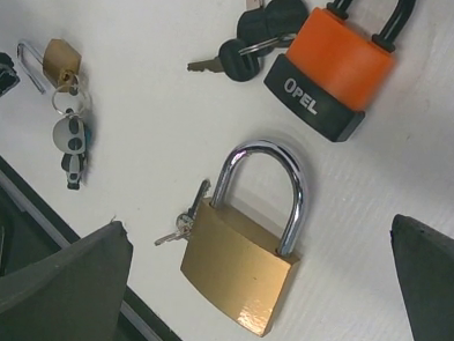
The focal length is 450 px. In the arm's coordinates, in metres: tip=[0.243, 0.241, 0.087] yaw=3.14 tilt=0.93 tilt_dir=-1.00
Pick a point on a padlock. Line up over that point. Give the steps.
Padlock: pixel (330, 73)
Going straight down, the gripper lands at: (358, 192)
Offset right in the image ~ -0.003 m
Offset up in the image ~ 0.053 m
Image right, in the arm's axes = (cos(yaw), sin(yaw)) = (cos(3.14), sin(3.14)) = (-1.000, 0.002)
Image up, in the arm's axes = (-sin(yaw), cos(yaw)) = (-0.002, -1.000)
Move = offset right * image right + offset up * image up = -0.003 * (-1.000, 0.002) + 0.053 * (-0.002, -1.000) = (0.003, -0.053) m
Target = tip + move = (0.243, 0.241) + (0.003, -0.053) = (0.246, 0.188) m
Length of the move = sqrt(0.003**2 + (-0.053)**2) = 0.053 m
Lined up already (within 0.02 m)? 0.053 >= 0.02, so no
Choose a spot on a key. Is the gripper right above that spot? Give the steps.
Key: pixel (288, 12)
Going straight down, the gripper lands at: (358, 192)
Offset right in the image ~ -0.032 m
Offset up in the image ~ 0.083 m
Image right, in the arm's axes = (cos(yaw), sin(yaw)) = (cos(3.14), sin(3.14)) = (-1.000, 0.002)
Image up, in the arm's axes = (-sin(yaw), cos(yaw)) = (-0.002, -1.000)
Move = offset right * image right + offset up * image up = -0.032 * (-1.000, 0.002) + 0.083 * (-0.002, -1.000) = (0.032, -0.083) m
Target = tip + move = (0.243, 0.241) + (0.032, -0.083) = (0.275, 0.158) m
Length of the move = sqrt(0.032**2 + (-0.083)**2) = 0.089 m
Lined up (within 0.02 m)? 0.089 >= 0.02, so no
